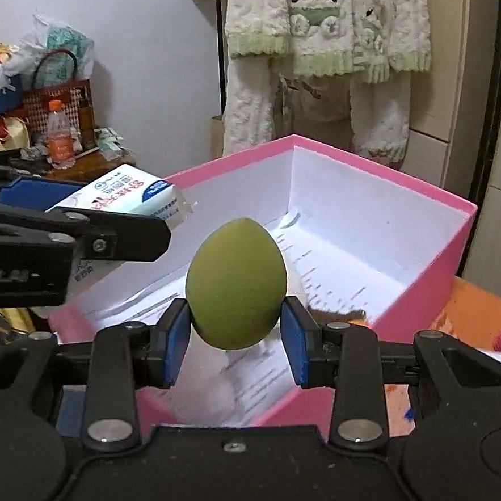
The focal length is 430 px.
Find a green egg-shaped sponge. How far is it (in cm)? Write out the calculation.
Pixel: (235, 287)
Edges: (186, 299), (285, 270)
Apparent size = √((285 − 186)² + (299 − 270)²) = 103 px
Real size ≈ 3.5 cm
Distance = focal length × real size / apparent size = 430 × 3.5 / 103 = 14.6 cm
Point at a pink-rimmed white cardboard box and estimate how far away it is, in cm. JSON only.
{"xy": [374, 239], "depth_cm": 39.0}
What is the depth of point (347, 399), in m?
0.065
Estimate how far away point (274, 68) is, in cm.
91.4
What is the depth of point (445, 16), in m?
0.952
